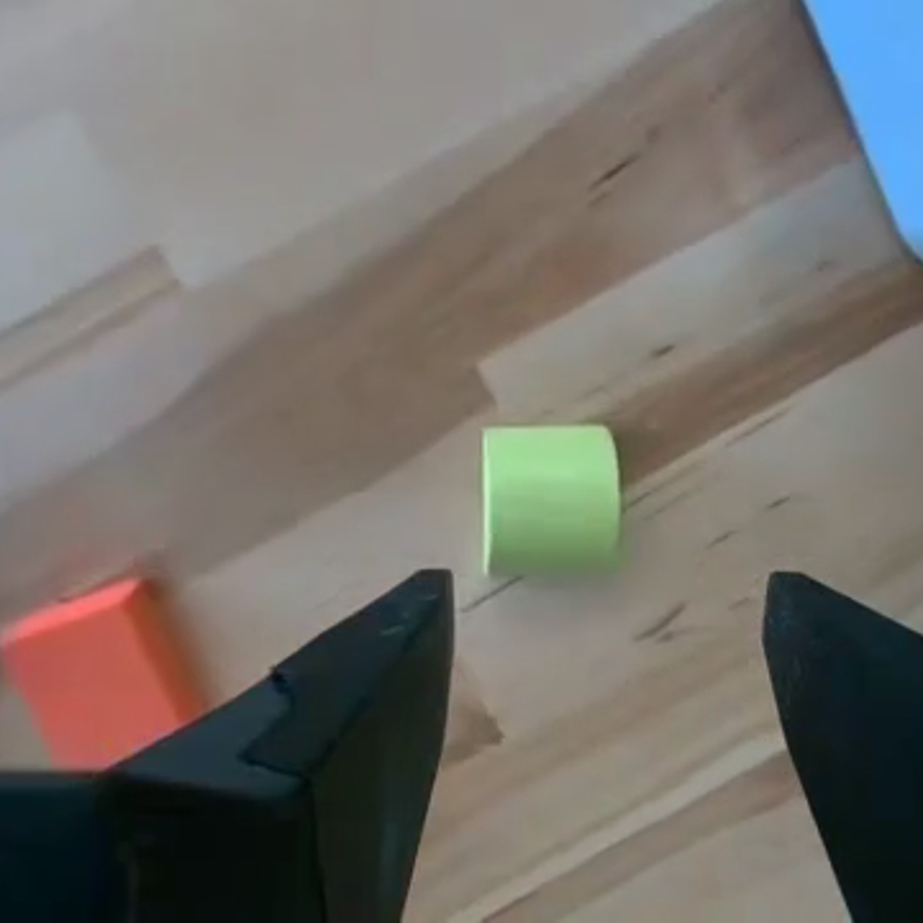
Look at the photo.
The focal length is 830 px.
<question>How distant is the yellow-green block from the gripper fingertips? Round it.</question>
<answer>7 cm.</answer>
